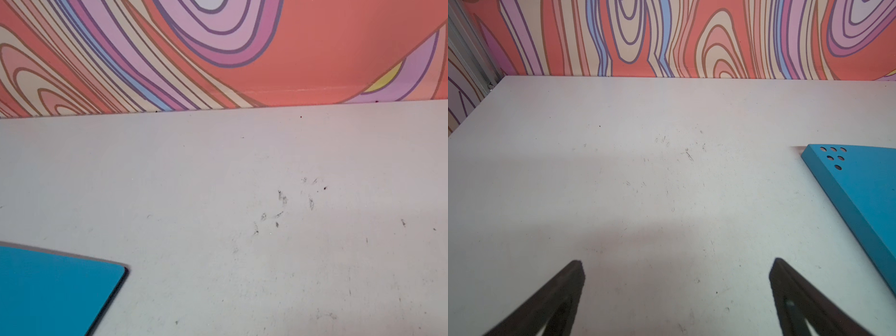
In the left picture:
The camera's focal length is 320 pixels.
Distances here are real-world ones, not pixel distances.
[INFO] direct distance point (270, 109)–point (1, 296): 29.2 centimeters
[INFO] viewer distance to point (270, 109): 39.5 centimeters
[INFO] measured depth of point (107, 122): 46.2 centimeters
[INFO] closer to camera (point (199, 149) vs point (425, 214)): point (425, 214)
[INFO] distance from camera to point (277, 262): 22.3 centimeters
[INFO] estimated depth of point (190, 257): 25.0 centimeters
